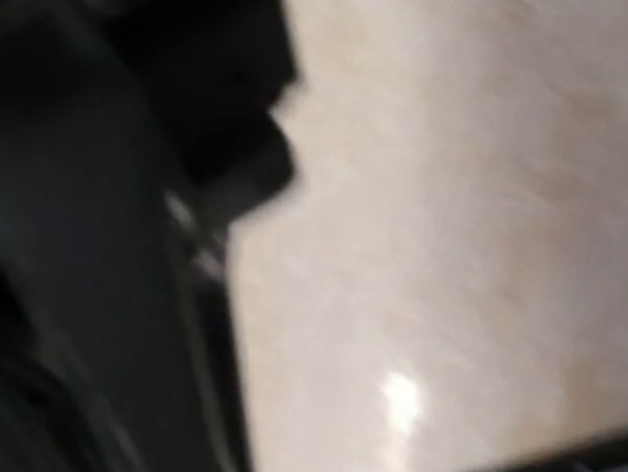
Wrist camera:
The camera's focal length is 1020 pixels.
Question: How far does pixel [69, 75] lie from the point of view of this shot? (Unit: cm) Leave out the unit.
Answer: 11.0

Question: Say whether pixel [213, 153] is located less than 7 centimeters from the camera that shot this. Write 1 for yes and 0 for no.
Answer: 0

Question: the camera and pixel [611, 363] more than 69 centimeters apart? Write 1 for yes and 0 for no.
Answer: 0

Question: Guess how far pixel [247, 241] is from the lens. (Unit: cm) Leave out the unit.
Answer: 39.8

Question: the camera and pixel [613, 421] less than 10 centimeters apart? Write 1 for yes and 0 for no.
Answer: 0

